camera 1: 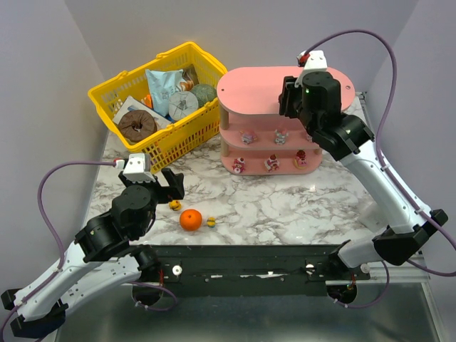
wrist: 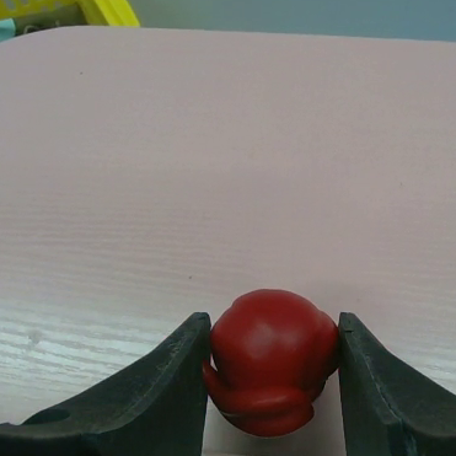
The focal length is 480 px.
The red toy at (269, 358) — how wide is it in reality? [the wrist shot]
0.033 m

